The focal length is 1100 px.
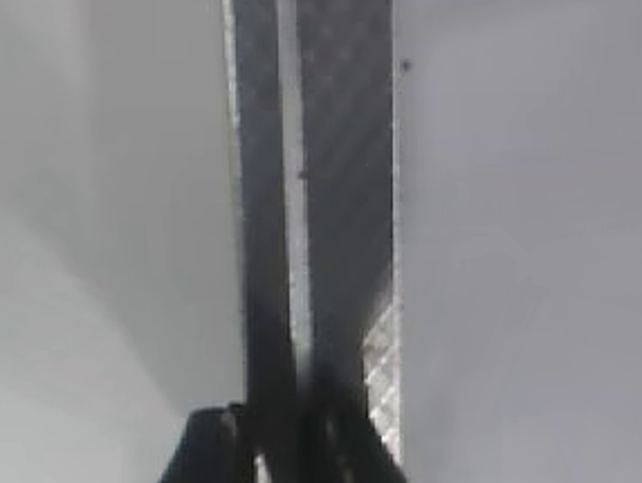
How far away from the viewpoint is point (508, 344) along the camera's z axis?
116mm

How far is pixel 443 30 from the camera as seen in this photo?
0.340ft

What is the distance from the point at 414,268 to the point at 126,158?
31 mm

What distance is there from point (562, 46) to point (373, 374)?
0.038 m

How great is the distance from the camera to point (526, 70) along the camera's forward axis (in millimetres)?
105

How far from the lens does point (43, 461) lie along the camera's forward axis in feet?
0.395

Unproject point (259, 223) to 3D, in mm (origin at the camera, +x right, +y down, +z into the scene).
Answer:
(-6, -2, 109)

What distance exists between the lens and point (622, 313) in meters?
0.115

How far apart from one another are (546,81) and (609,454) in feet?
0.138

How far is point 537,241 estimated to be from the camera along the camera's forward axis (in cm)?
11.2

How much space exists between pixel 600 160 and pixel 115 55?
48 millimetres

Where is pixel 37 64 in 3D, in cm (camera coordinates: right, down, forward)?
(-2.7, -1.7, 10.4)

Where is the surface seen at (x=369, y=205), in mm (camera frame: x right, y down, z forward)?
(5, -4, 108)

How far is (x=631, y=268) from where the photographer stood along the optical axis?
11.3 cm

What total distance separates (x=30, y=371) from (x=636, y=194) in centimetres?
6.5

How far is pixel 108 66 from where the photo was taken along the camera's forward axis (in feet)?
0.341

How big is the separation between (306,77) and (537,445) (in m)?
0.048

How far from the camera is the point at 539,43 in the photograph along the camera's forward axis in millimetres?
104
